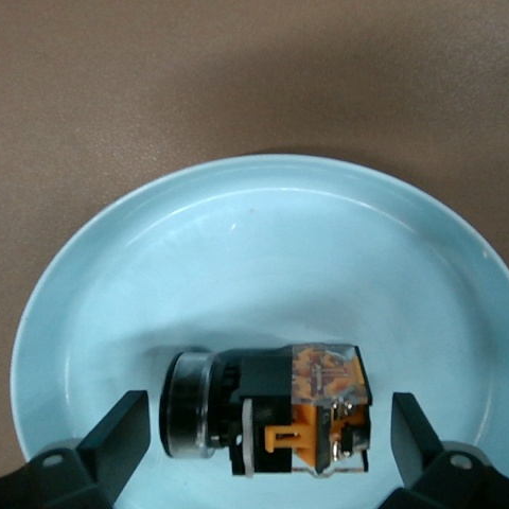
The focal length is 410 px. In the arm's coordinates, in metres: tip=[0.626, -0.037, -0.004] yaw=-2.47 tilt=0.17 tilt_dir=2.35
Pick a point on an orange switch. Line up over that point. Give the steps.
Orange switch: at (271, 408)
Where the gripper would land: (270, 414)
Error right in the image ~ 0.004 m
Error up in the image ~ 0.025 m
Image right, in the arm's axes = (cos(yaw), sin(yaw)) = (cos(-2.47), sin(-2.47)) = (-0.783, -0.622)
Image up, in the arm's axes = (-sin(yaw), cos(yaw)) = (0.622, -0.783)
Move = error right * image right + error up * image up = 0.004 * (-0.783, -0.622) + 0.025 * (0.622, -0.783) = (0.012, -0.022) m
New position = tip + move = (0.626, -0.037) + (0.012, -0.022) = (0.638, -0.059) m
Distance to move = sqrt(0.012**2 + (-0.022)**2) = 0.025 m
Lined up before the move (within 0.02 m)? 0.025 >= 0.02, so no
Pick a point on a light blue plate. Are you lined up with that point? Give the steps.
Light blue plate: at (271, 232)
Where the gripper would land: (270, 414)
Error right in the image ~ 0.004 m
Error up in the image ~ 0.075 m
Image right, in the arm's axes = (cos(yaw), sin(yaw)) = (cos(-2.47), sin(-2.47)) = (-0.783, -0.622)
Image up, in the arm's axes = (-sin(yaw), cos(yaw)) = (0.622, -0.783)
Move = error right * image right + error up * image up = 0.004 * (-0.783, -0.622) + 0.075 * (0.622, -0.783) = (0.044, -0.061) m
New position = tip + move = (0.626, -0.037) + (0.044, -0.061) = (0.670, -0.098) m
Distance to move = sqrt(0.044**2 + (-0.061)**2) = 0.075 m
Lined up (within 0.02 m)? 0.075 >= 0.02, so no
